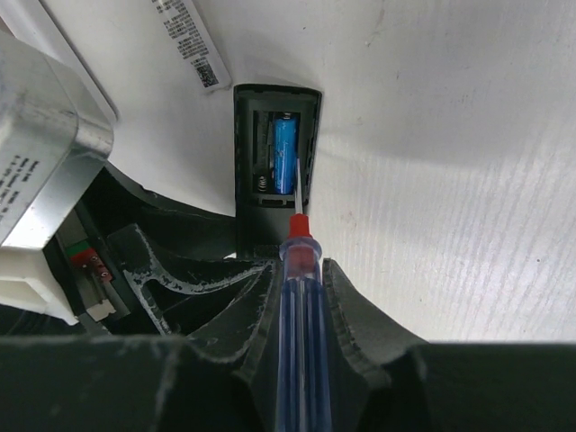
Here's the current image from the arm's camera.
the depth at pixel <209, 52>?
I'd estimate 192mm.
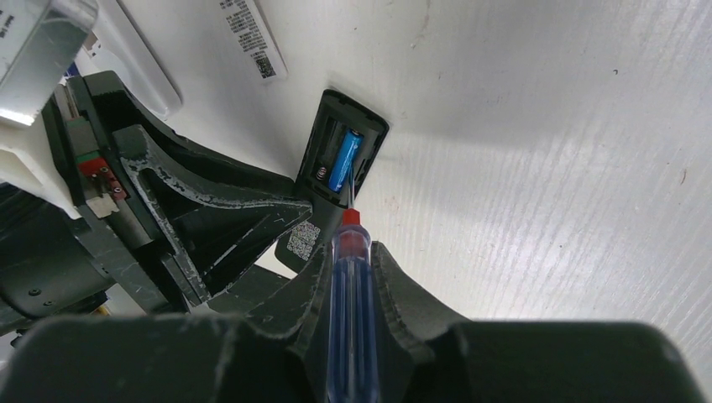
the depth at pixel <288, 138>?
I'd estimate 227mm.
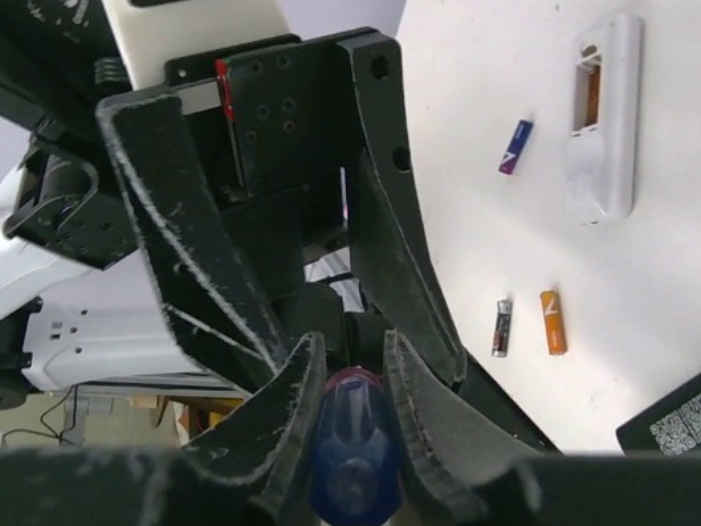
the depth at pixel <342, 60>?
I'd estimate 196mm.
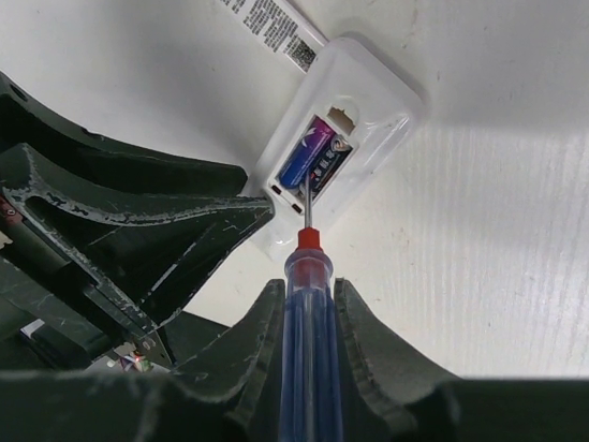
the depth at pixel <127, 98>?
I'd estimate 301mm.
